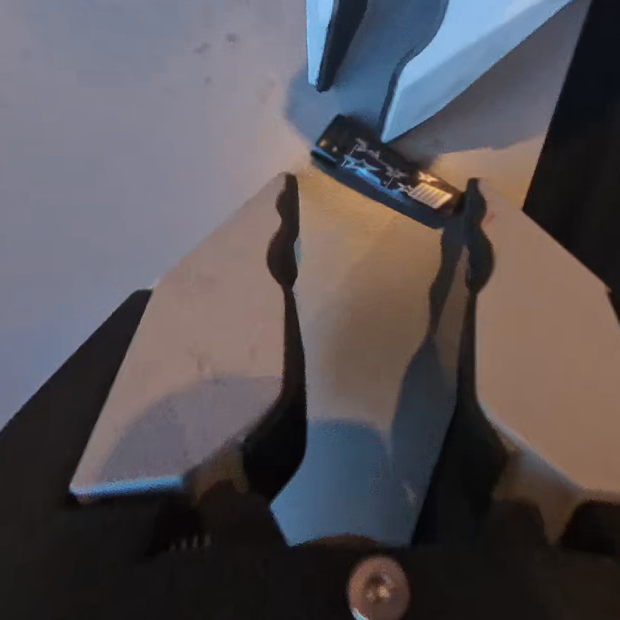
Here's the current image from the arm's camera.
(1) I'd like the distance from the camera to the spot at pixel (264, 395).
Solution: Around 0.078 m.
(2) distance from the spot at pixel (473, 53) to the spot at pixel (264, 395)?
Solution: Around 0.089 m.
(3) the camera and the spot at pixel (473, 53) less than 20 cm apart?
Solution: Yes.
